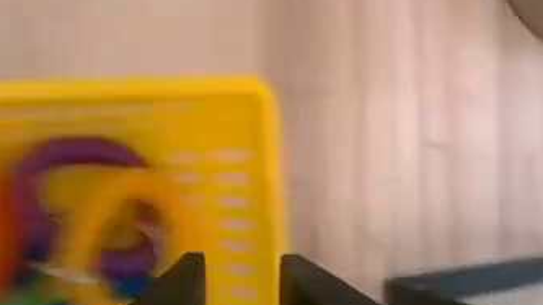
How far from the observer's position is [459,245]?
10.74 inches

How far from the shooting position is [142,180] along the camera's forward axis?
153mm

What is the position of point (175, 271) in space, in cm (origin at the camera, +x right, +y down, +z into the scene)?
(-1.7, 2.1, 9.0)

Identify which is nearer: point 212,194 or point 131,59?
point 212,194

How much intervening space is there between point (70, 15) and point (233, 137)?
0.235ft

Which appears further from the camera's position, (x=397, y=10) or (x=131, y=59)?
(x=397, y=10)

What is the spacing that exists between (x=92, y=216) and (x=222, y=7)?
0.098 meters

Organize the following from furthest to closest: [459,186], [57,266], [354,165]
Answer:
1. [459,186]
2. [354,165]
3. [57,266]

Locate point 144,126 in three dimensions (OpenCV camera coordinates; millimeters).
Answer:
(-39, -8, 157)

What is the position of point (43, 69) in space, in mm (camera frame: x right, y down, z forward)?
(-75, -28, 167)

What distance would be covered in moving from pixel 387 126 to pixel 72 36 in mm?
143

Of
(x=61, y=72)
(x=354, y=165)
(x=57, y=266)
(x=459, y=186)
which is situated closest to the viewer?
(x=57, y=266)

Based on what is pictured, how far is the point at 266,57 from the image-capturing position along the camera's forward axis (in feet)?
0.701

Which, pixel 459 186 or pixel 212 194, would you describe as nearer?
pixel 212 194

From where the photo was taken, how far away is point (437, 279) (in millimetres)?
263

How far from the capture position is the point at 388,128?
0.249 meters

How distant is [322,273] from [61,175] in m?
0.087

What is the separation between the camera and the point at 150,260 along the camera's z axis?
0.503 feet

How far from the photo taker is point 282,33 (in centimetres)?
21.8

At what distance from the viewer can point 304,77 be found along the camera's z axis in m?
0.223

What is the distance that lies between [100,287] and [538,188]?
0.253m

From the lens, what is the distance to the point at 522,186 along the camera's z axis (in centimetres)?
29.9

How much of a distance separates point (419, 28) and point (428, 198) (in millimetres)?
79
